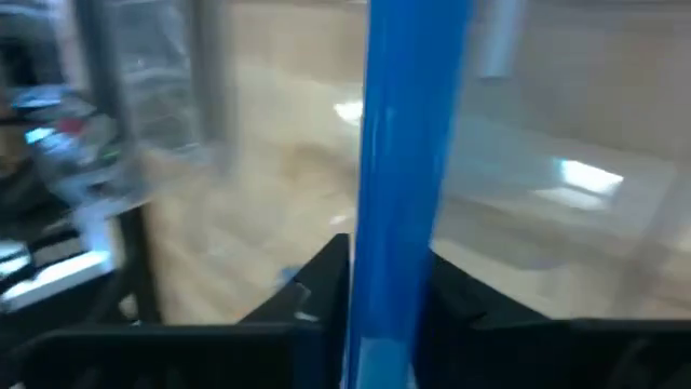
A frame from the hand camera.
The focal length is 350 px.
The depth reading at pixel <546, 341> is 0.039 m.
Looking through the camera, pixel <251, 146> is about 0.304 m away.
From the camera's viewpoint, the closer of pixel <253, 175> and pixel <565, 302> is pixel <565, 302>.
